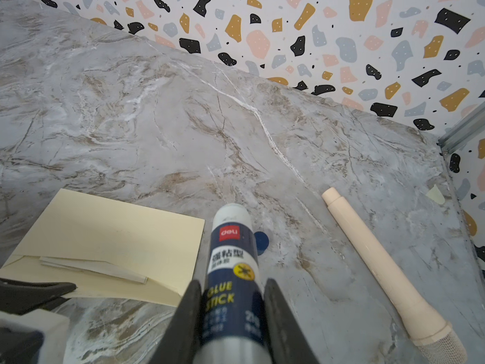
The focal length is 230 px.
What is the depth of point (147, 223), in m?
0.337
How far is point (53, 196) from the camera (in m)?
0.338
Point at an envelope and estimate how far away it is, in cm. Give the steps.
Pixel: (93, 234)
Endpoints: (26, 234), (193, 271)
Size in the image = √((193 - 26)² + (271 - 234)²) = 171 px
Physical size ≈ 22.5 cm
Depth = focal length × physical size / size in the image = 230 × 22.5 / 171 = 30.3 cm
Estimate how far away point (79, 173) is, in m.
0.364
